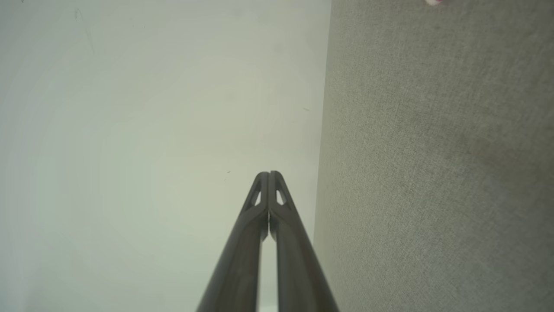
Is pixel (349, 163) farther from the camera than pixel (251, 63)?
No
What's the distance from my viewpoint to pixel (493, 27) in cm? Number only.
9.7
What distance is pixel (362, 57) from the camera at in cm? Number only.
23.1
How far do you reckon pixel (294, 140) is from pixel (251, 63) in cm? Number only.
22.9
